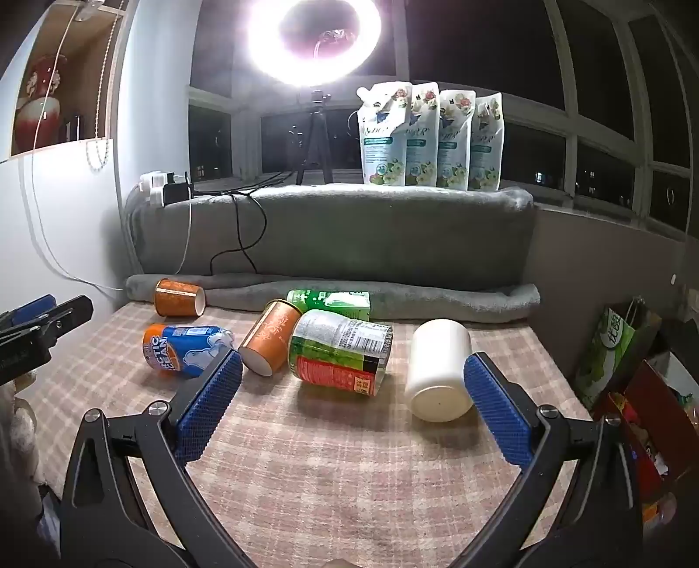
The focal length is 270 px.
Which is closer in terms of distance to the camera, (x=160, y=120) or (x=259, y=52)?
(x=259, y=52)

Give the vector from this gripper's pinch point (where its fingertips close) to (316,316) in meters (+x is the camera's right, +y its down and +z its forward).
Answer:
(-0.037, 0.006, 0.153)

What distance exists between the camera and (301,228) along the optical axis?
431mm

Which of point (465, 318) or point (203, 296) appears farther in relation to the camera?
point (203, 296)

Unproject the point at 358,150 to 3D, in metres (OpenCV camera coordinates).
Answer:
(0.030, -0.553, 1.100)

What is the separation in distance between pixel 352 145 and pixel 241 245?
33.71 inches

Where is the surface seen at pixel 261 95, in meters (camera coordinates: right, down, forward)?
(-0.410, -0.823, 0.976)

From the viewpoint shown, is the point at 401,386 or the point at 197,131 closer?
the point at 401,386

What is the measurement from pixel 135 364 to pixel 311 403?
0.279m

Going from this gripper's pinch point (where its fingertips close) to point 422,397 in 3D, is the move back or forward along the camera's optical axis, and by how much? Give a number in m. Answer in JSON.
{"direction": "forward", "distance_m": 0.092}

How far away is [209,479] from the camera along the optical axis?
0.166 metres

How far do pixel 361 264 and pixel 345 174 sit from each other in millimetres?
784

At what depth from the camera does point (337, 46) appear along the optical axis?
386 millimetres

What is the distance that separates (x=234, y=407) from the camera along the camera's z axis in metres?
0.256

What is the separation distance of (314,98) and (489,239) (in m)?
0.423

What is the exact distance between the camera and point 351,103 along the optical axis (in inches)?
38.27

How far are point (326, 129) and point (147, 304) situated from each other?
0.518m

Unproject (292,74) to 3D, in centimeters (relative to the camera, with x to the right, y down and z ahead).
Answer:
(-11.5, -39.6, 41.1)

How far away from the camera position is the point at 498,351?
12.99 inches

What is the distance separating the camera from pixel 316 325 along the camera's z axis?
0.271 metres

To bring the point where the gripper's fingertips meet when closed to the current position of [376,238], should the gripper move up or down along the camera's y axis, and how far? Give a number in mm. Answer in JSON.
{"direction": "up", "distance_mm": 95}

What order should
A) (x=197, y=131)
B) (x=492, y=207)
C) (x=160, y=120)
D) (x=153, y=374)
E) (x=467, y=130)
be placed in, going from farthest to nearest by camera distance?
1. (x=197, y=131)
2. (x=160, y=120)
3. (x=467, y=130)
4. (x=492, y=207)
5. (x=153, y=374)

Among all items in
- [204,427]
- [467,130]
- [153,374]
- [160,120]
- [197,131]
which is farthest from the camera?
[197,131]

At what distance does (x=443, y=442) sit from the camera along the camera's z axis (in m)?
0.211

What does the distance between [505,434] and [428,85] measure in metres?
0.555

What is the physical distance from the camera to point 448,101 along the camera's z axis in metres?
0.441

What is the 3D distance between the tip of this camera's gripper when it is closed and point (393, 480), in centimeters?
15.1
